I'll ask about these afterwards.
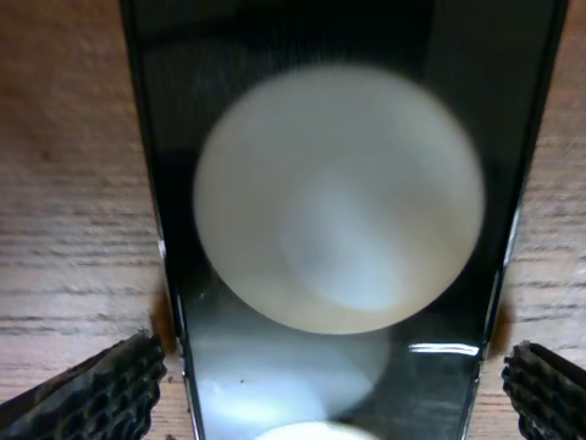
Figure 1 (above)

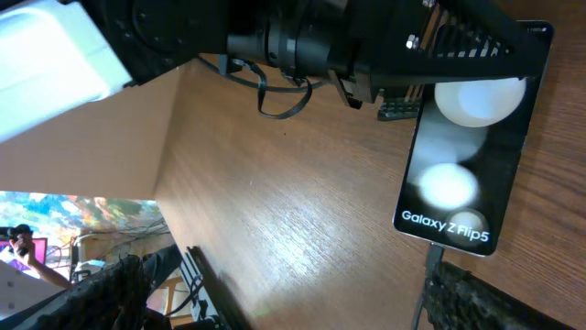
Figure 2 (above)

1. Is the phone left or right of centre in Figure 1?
right
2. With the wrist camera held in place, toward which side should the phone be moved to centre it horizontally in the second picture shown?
left
